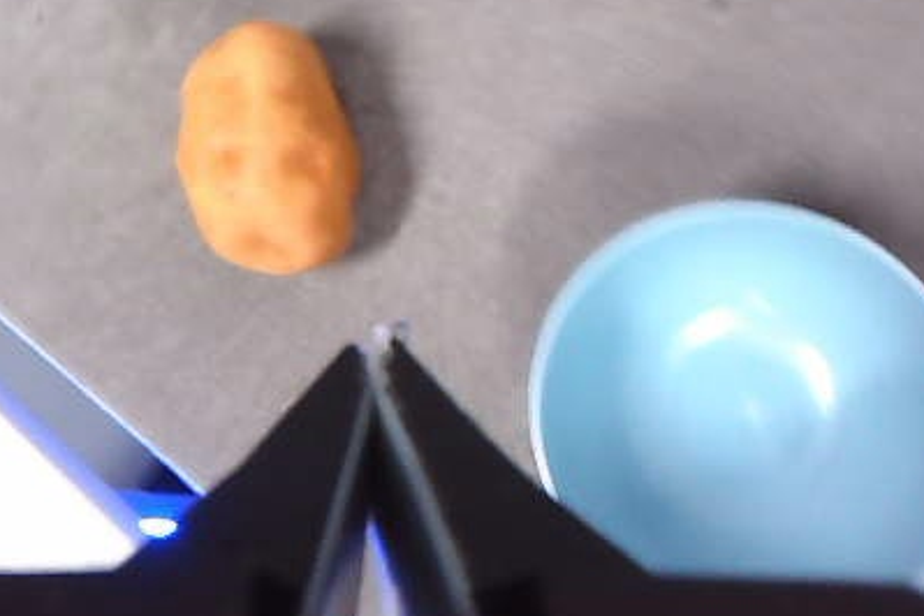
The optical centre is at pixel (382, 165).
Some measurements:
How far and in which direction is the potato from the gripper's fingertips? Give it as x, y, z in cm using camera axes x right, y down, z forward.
(-3.9, -3.2, 22.7)

